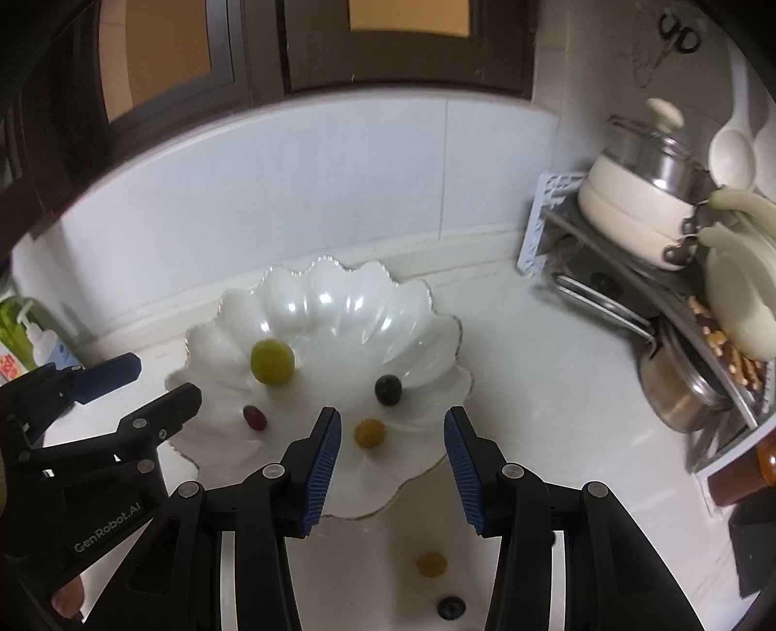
Query: How broad is the small yellow fruit at <370, 433>? Roughly is fine.
Result: 3 centimeters
